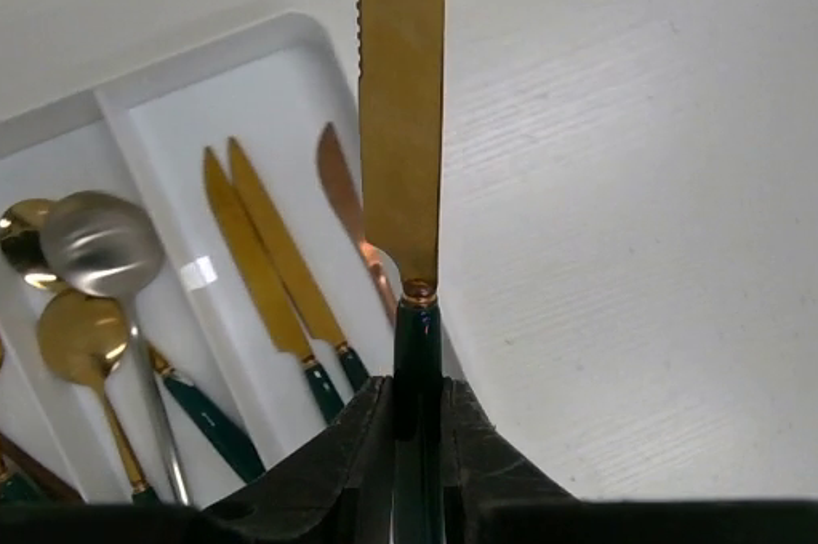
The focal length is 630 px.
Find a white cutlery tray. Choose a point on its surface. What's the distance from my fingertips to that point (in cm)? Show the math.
Where the fingertips would meet: at (416, 390), depth ≈ 14.9 cm
White cutlery tray: at (268, 85), depth ≈ 30.0 cm
Forward = object depth − fingertip depth = 30.0 − 14.9 = 15.1 cm
Right of the fingertips ≈ -7.8 cm
Down from the fingertips ≈ -13.0 cm
Total distance = √(forward² + right² + down²) = √(15.1² + (-7.8)² + (-13.0)²) = 21.4 cm
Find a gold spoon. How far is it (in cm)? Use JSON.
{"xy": [82, 330], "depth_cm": 29.2}
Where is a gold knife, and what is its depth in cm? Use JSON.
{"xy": [311, 304], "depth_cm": 31.0}
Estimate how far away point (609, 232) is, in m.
0.329
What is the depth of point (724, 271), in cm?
33.9
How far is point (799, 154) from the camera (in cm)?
33.6
